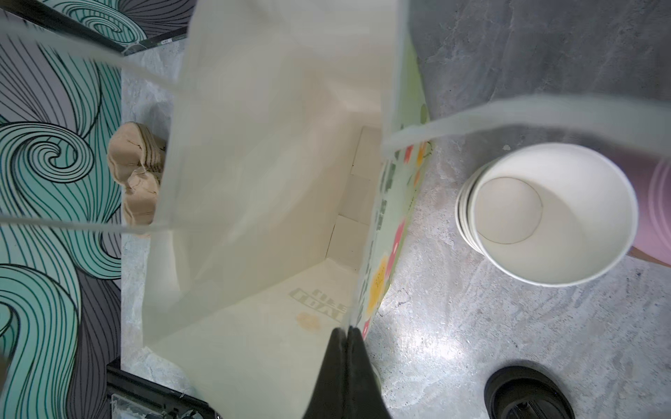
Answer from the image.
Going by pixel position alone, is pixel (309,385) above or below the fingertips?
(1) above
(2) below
2
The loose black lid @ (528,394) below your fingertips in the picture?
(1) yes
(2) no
1
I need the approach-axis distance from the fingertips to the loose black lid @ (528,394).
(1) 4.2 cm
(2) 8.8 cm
2
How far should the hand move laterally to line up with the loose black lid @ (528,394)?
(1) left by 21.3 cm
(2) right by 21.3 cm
2
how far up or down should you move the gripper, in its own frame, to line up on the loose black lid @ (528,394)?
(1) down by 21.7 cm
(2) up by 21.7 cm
1
